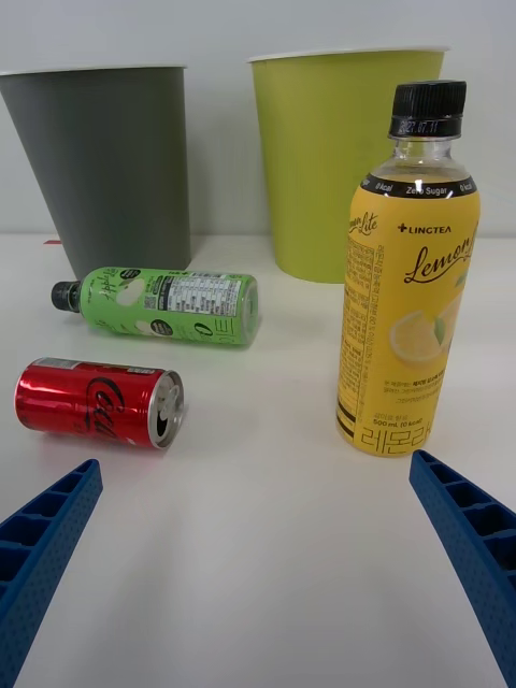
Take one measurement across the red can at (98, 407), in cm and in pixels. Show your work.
Physical size ~ 4.9 cm
Edge pixels: (95, 437), (104, 364)
Size in pixels = sqrt((104 - 95)**2 + (437 - 364)**2) = 74 px
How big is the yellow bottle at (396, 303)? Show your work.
Physical size ~ 20.5 cm
Edge pixels: (367, 451), (441, 80)
Size in pixels = sqrt((441 - 367)**2 + (451 - 80)**2) = 378 px
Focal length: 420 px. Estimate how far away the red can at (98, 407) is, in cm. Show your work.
Distance from the camera = focal length * physical size / size in pixels = 420 * 4.9 / 74 = 27.8 cm
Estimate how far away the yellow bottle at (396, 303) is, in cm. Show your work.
Distance from the camera = focal length * physical size / size in pixels = 420 * 20.5 / 378 = 22.8 cm
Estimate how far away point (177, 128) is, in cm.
47.3
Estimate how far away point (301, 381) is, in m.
0.35
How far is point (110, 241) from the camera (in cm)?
47.9
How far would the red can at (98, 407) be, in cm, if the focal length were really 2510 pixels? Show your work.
Distance from the camera = focal length * physical size / size in pixels = 2510 * 4.9 / 74 = 166.2 cm
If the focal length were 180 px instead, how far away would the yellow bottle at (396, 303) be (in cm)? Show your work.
Distance from the camera = focal length * physical size / size in pixels = 180 * 20.5 / 378 = 9.8 cm
